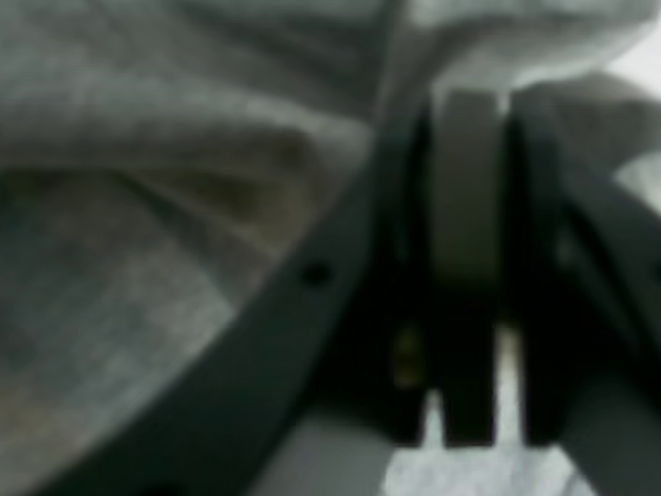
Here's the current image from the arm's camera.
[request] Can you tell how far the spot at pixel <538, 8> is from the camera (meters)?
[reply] 0.162
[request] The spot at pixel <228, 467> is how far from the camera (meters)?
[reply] 0.064
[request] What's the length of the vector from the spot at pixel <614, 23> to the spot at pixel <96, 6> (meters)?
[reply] 0.100
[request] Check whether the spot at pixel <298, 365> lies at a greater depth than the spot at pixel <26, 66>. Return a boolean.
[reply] False
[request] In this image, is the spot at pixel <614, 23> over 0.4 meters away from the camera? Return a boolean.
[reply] False
